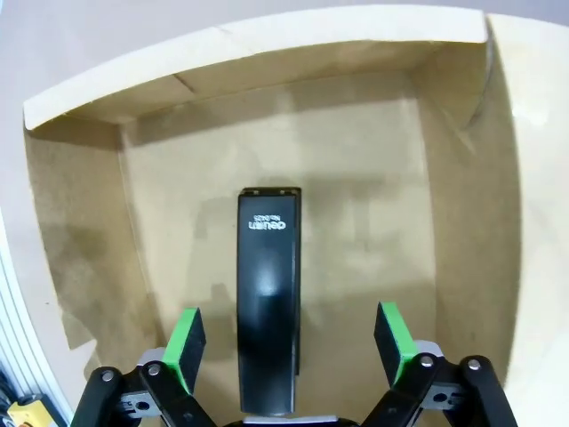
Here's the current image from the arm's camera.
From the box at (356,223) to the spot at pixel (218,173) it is 8.4 cm.
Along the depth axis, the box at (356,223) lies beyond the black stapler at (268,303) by 4.6 cm.
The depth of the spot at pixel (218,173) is 18.0 cm.
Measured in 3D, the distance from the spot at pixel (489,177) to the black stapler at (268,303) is 10.8 cm.
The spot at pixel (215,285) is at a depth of 18.9 cm.
